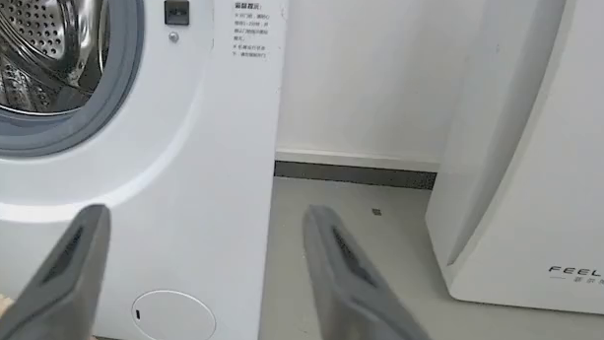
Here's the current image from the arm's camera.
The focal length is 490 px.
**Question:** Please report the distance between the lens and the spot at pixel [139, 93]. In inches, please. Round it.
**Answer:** 18

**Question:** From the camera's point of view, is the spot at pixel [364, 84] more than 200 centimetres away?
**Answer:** No

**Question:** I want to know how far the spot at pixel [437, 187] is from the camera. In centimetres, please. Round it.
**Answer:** 91

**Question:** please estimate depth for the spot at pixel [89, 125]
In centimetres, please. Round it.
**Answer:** 48

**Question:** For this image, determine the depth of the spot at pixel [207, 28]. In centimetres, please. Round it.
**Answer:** 43

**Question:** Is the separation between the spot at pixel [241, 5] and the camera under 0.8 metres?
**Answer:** Yes

